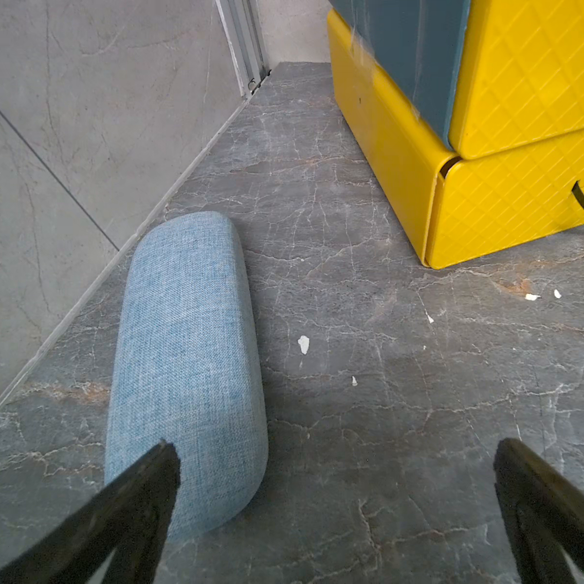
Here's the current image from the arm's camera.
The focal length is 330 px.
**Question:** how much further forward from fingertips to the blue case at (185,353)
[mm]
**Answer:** 53 millimeters

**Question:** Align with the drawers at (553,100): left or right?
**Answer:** right

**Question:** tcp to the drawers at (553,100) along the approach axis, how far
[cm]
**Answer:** 7.9 centimeters

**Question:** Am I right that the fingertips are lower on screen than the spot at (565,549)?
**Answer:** no

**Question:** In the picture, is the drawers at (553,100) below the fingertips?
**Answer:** no

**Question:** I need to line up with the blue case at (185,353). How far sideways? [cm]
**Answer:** left by 6.7 centimeters

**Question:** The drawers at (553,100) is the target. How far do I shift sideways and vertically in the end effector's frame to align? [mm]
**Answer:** right by 83 millimeters; up by 89 millimeters

